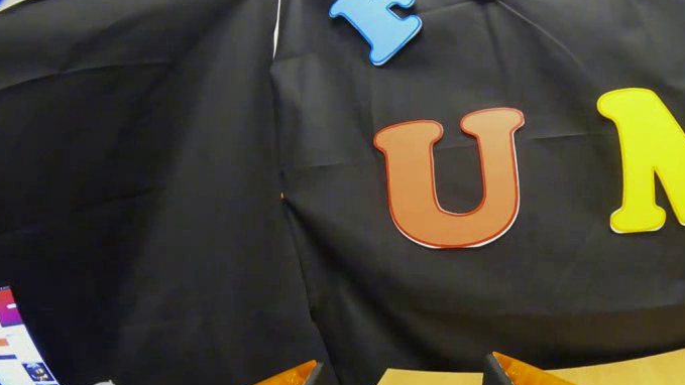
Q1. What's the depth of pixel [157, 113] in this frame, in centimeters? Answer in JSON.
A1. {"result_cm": 66.5}

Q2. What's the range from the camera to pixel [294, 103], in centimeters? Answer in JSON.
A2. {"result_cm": 84.0}

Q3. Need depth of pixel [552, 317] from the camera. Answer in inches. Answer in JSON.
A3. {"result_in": 18.2}

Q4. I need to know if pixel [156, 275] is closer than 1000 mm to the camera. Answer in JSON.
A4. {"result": true}

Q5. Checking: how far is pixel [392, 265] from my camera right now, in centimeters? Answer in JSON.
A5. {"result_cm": 65.0}

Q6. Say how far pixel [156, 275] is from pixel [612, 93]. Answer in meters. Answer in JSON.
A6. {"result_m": 1.002}

